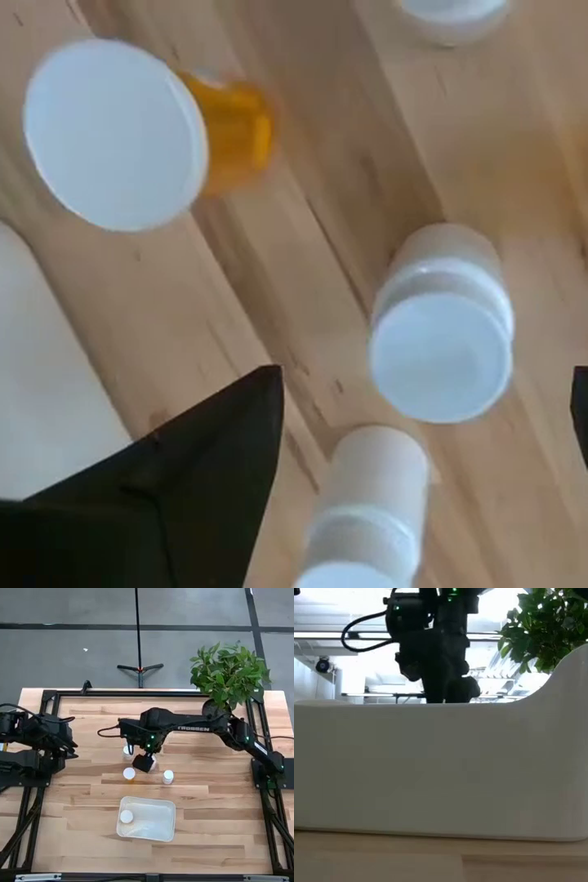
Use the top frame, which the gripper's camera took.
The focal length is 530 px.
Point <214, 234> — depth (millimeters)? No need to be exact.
212 millimeters
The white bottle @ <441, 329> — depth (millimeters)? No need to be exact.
123 millimeters
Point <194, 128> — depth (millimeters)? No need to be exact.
133 millimeters
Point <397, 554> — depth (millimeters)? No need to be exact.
161 millimeters
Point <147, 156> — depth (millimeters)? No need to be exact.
137 millimeters
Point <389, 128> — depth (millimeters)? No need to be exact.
179 millimeters
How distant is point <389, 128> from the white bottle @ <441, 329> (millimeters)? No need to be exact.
86 millimeters
